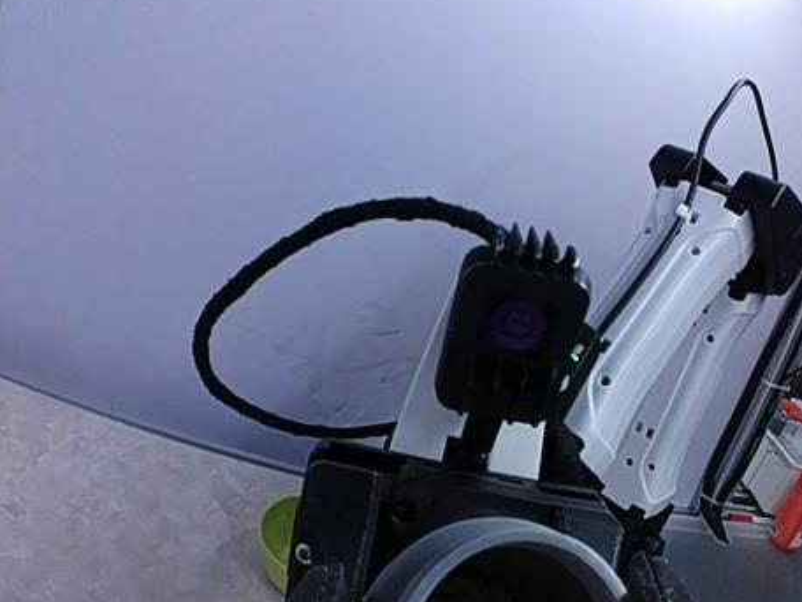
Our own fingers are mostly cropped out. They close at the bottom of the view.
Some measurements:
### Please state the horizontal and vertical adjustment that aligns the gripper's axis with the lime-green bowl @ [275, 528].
16.8 centimetres left, 30.0 centimetres down

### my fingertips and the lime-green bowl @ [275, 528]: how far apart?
about 43.7 centimetres

